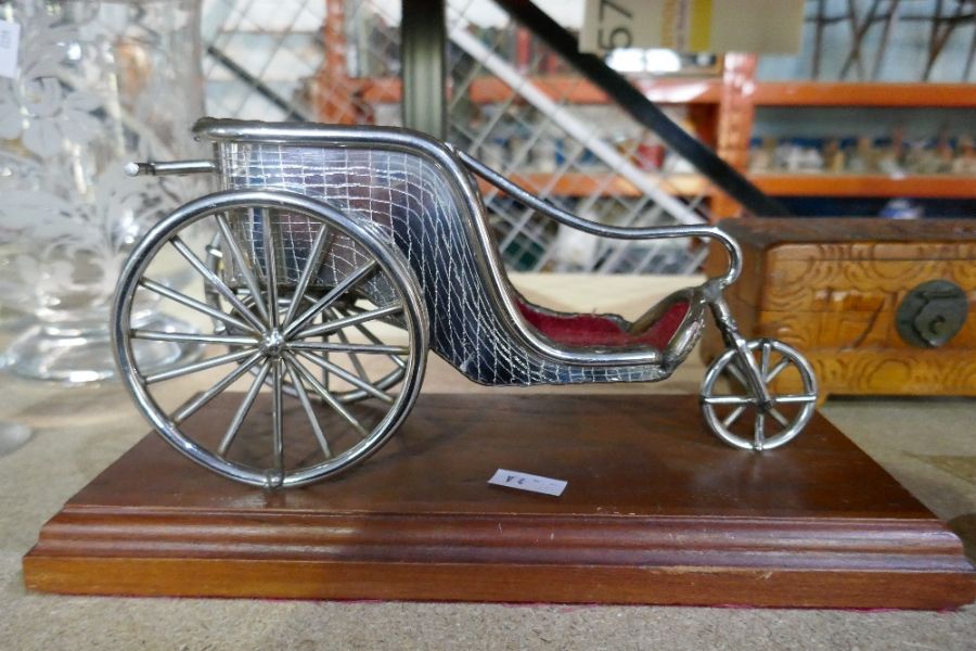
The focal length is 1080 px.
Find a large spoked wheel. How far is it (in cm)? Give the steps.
Position in the image: (278, 336)
Edge pixels: (135, 250), (403, 417)
Size in the image = sqrt((403 - 135)^2 + (417 - 250)^2) = 316 px
Physical size: about 11.1 cm
Depth = focal length * physical size / size in the image = 1080 * 11.1 / 316 = 37.9 cm
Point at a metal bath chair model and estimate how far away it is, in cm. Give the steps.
Position in the image: (395, 297)
Edge pixels: (124, 270), (801, 357)
Size in the image = sqrt((801 - 124)^2 + (357 - 270)^2) = 683 px
Physical size: about 23.9 cm
Depth = focal length * physical size / size in the image = 1080 * 23.9 / 683 = 37.8 cm
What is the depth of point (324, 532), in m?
0.356
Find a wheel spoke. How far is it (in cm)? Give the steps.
Position in the image: (193, 337)
Edge pixels: (131, 333), (257, 342)
Size in the image = sqrt((257 - 131)^2 + (342 - 333)^2) = 126 px
Physical size: about 4.4 cm
Depth = focal length * physical size / size in the image = 1080 * 4.4 / 126 = 37.7 cm
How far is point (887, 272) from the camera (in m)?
0.490
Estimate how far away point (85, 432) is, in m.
0.488
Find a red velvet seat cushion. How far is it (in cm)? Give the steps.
Position in the image: (603, 327)
Edge pixels: (523, 316), (677, 329)
Size in the image = sqrt((677 - 523)^2 + (329 - 316)^2) = 155 px
Physical size: about 6.3 cm
Depth = focal length * physical size / size in the image = 1080 * 6.3 / 155 = 43.9 cm
